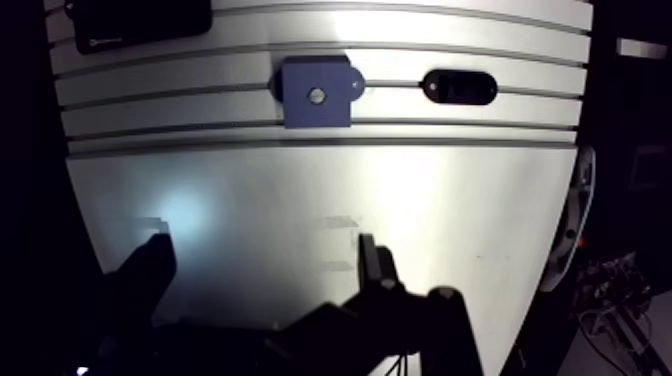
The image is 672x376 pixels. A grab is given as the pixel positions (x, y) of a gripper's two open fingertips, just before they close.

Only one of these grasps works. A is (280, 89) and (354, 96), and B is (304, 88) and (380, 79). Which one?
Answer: A

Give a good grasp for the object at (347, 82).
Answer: [[279, 91], [356, 90]]

